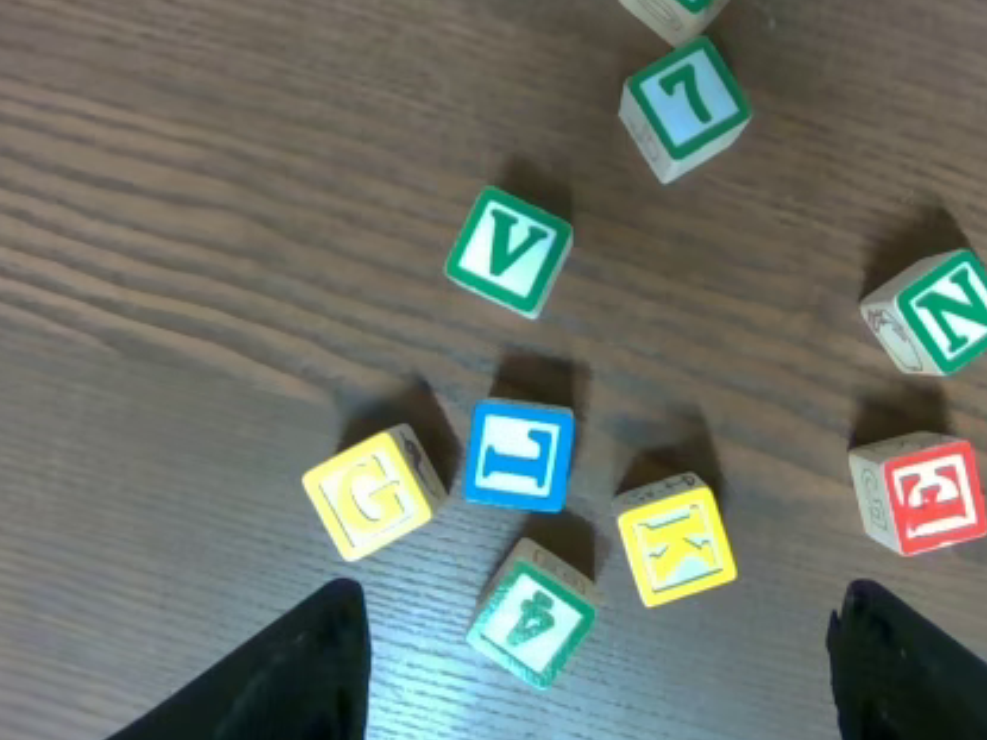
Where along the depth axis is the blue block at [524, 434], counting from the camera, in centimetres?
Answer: 23.2 cm
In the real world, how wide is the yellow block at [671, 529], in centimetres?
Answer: 2.9 cm
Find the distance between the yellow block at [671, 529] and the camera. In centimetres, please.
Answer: 23.3 cm
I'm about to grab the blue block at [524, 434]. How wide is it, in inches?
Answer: 1.2 in
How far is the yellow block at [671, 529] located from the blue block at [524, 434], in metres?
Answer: 0.053 m
